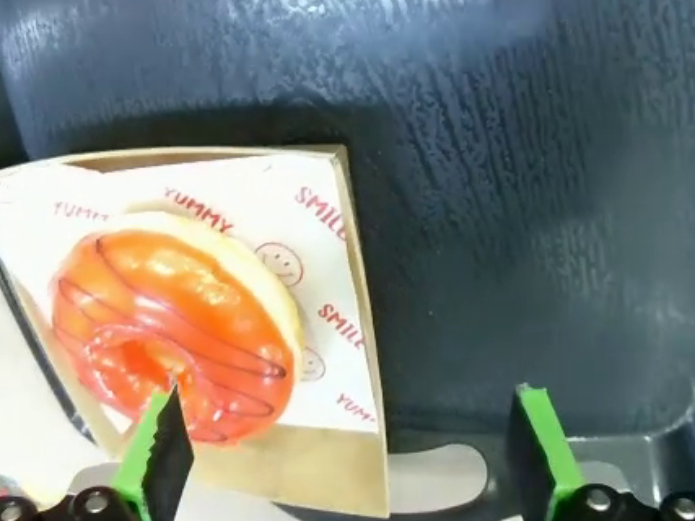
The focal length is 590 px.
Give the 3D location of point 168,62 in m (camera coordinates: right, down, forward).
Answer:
(-0.055, -0.060, 0.167)

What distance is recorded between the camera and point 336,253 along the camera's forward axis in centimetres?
14.4

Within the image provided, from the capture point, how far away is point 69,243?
16.8 centimetres

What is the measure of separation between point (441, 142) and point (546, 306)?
0.210 feet

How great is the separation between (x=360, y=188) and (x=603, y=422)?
126 mm

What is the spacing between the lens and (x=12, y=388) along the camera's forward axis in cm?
30.5

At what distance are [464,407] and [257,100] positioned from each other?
0.132 m

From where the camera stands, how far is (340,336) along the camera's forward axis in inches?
6.32

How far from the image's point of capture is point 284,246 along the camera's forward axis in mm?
147

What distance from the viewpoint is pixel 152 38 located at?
16.3 cm

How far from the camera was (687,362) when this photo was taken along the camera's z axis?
7.00 inches

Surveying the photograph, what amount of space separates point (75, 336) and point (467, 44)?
0.148 meters

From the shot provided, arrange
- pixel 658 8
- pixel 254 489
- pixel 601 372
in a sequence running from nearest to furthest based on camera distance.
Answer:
1. pixel 658 8
2. pixel 601 372
3. pixel 254 489

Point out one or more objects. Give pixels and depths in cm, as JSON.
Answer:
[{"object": "black tray", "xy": [546, 82], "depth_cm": 14.4}, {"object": "boxed red donut", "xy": [173, 332], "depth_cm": 15.7}]

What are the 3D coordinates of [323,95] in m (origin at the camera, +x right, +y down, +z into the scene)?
(-0.007, -0.047, 0.161)

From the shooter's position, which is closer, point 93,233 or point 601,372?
point 93,233

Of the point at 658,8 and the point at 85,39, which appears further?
the point at 85,39

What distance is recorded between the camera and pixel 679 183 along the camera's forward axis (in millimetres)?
148
